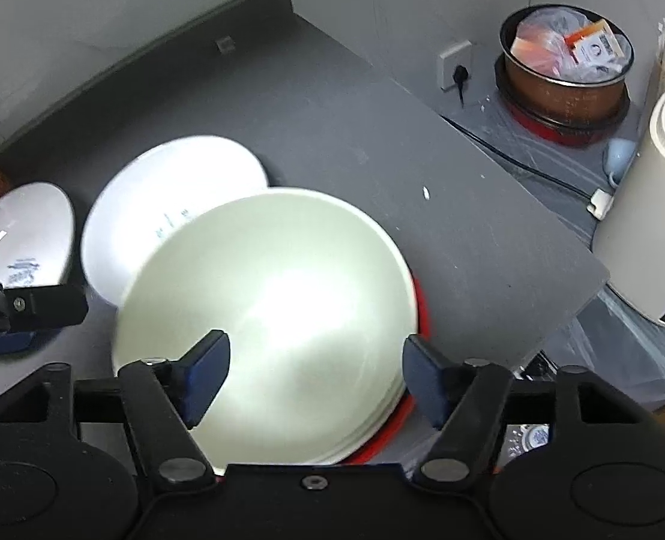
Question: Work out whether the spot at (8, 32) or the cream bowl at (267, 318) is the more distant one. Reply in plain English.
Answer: The more distant is the spot at (8, 32).

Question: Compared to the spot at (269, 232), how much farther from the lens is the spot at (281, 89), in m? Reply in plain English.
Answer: Approximately 0.185 m.

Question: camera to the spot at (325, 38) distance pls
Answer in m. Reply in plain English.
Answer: Around 0.461 m.

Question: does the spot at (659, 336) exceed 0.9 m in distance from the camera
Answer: no

